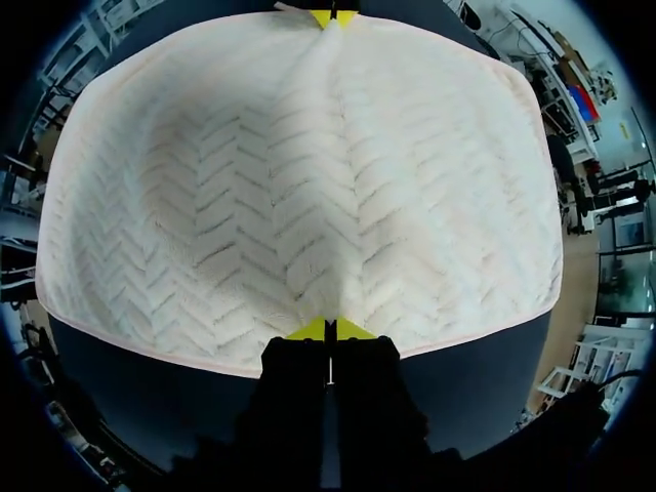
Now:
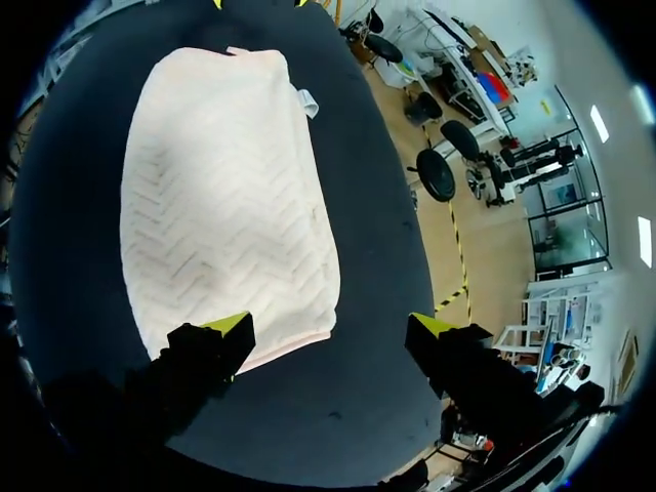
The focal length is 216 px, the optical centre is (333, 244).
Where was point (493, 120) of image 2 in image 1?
[586, 140]
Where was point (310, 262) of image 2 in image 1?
[480, 288]
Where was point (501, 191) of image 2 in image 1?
[583, 219]
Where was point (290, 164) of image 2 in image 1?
[464, 151]
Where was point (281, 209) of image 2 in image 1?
[459, 210]
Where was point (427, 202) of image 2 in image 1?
hidden
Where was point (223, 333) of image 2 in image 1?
on the gripper
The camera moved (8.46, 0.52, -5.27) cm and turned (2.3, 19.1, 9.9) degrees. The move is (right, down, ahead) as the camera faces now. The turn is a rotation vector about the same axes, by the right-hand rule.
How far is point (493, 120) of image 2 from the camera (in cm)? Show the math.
Same point in image 1: (586, 140)
Lens distortion: too large to triangulate
Estimated depth ≈ 92.0 cm
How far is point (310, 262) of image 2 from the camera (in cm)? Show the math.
Same point in image 1: (480, 288)
Lens distortion: too large to triangulate
Estimated depth ≈ 20.6 cm
